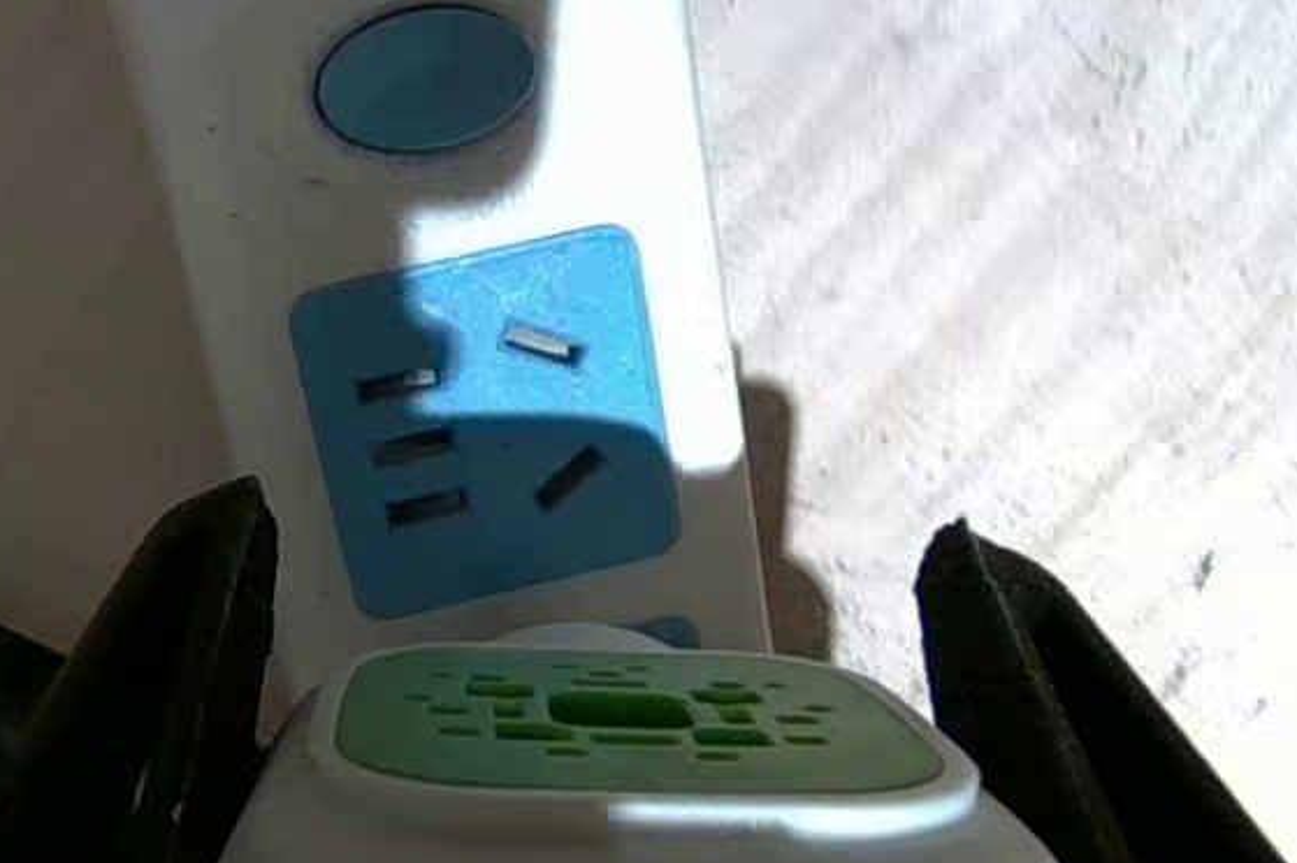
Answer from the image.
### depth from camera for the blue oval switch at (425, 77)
About 137 millimeters

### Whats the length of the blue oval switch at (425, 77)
About 21 millimeters

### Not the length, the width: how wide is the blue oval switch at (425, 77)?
About 13 millimeters

